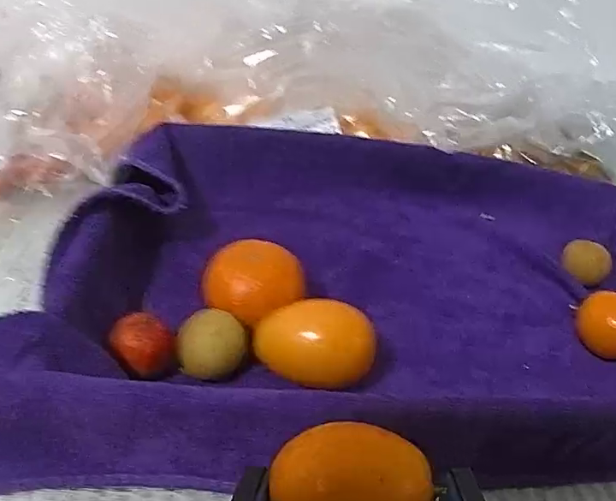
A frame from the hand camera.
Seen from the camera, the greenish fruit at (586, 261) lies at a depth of 10.2 inches.
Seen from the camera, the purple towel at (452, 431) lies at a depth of 5.6 inches.
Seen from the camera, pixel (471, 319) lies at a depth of 9.0 inches.
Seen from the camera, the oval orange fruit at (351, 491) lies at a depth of 3.8 inches.
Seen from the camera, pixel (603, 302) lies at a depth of 8.4 inches.
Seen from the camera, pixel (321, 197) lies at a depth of 12.1 inches.
